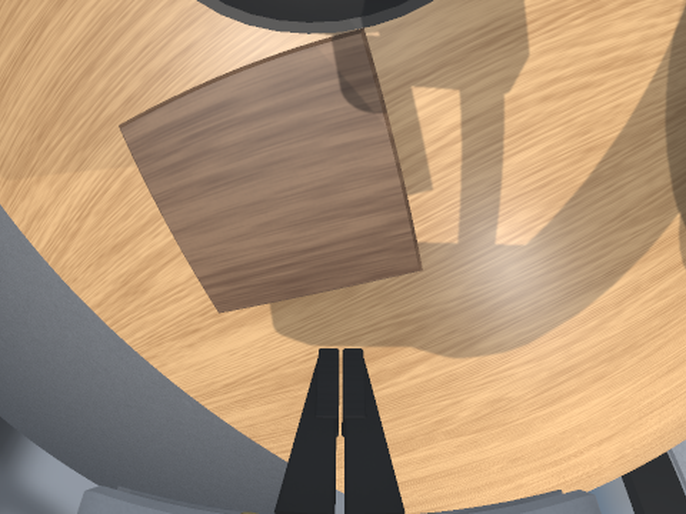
### The point at (599, 313) and the cube at (280, 176): which of them is farther from the lens? Answer in a sentence.
The point at (599, 313) is further.

### The point at (265, 13) and the point at (33, 260): which of them is farther from the lens? Answer in a sentence.
The point at (33, 260) is further.

### The point at (26, 267) and the point at (263, 397): which of them is farther from the lens? Answer in a sentence.
The point at (26, 267) is further.

### The point at (116, 74) and the point at (626, 424): which of them is farther from the lens? Answer in a sentence.
The point at (626, 424) is further.

### Find the distance between the point at (599, 313) and the cube at (280, 176). Report lengths in cm. Tell me briefly.
Estimated: 18.3 cm.

